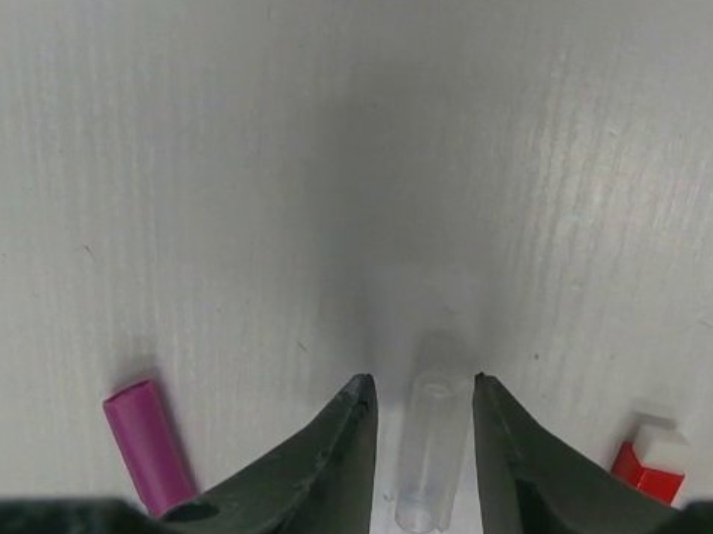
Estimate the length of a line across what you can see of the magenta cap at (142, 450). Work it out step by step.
Physical size ~ 1.2 cm
Opposite edges: (123, 458), (174, 439)
Apparent size = sqrt((174 - 123)**2 + (458 - 439)**2) = 54 px
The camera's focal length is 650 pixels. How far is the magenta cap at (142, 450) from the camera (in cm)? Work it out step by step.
Depth = focal length * physical size / apparent size = 650 * 1.2 / 54 = 14.4 cm
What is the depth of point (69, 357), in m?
0.154
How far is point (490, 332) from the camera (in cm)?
15.3
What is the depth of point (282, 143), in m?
0.137
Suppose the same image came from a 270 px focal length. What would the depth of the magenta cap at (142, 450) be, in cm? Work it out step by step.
Depth = focal length * physical size / apparent size = 270 * 1.2 / 54 = 6.0 cm
